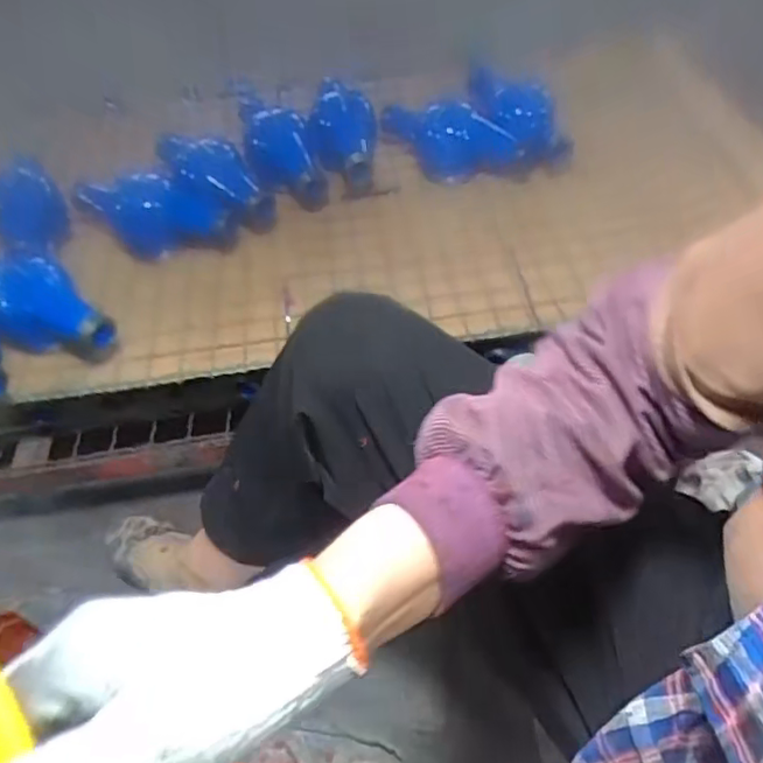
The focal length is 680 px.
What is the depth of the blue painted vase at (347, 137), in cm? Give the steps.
Endpoints: (361, 92), (349, 192)
True size: about 13.3 cm
Size in pixels = sqrt((361 - 349)^2 + (192 - 92)^2) = 101 px
Depth = focal length * true size / size in pixels = 680 * 13.3 / 101 = 89.5 cm
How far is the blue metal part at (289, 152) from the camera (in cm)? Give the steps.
Endpoints: (268, 107), (309, 210)
True size: about 16.1 cm
Size in pixels = sqrt((309 - 268)^2 + (210 - 107)^2) = 111 px
Depth = focal length * true size / size in pixels = 680 * 16.1 / 111 = 98.6 cm
